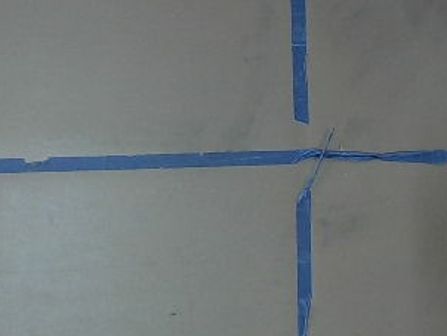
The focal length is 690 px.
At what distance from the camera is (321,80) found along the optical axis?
0.466 meters

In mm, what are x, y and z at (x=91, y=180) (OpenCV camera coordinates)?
(-91, 8, 486)

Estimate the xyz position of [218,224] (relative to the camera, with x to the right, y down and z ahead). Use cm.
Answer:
(-0.3, 3.9, 48.8)

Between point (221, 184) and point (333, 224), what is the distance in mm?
84

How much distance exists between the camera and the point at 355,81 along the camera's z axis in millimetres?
465

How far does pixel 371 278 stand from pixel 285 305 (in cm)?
6.4

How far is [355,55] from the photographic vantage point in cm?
46.2

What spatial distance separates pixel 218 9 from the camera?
0.460 m

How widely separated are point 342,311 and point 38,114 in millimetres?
253

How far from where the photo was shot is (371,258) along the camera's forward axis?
1.599 feet

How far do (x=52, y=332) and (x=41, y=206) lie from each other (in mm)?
91

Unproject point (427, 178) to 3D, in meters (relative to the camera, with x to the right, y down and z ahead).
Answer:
(0.143, 0.008, 0.475)

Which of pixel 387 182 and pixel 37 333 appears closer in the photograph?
pixel 387 182

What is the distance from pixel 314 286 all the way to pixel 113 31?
0.742 feet

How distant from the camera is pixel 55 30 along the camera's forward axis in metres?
0.468

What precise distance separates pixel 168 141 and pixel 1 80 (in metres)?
0.120

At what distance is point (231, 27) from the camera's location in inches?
18.20

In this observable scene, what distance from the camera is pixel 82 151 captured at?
0.483 meters

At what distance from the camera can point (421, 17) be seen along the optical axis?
0.455m
